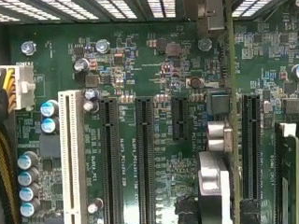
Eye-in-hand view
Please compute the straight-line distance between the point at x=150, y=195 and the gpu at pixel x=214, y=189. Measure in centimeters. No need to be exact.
Around 10 centimeters.
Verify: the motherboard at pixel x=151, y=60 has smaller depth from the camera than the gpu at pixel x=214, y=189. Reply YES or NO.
NO.
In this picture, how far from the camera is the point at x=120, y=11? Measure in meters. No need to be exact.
Around 0.18 meters.
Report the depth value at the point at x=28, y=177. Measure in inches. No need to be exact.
Around 9 inches.
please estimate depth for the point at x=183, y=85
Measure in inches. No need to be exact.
Around 8 inches.
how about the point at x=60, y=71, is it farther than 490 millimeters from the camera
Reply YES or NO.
NO.
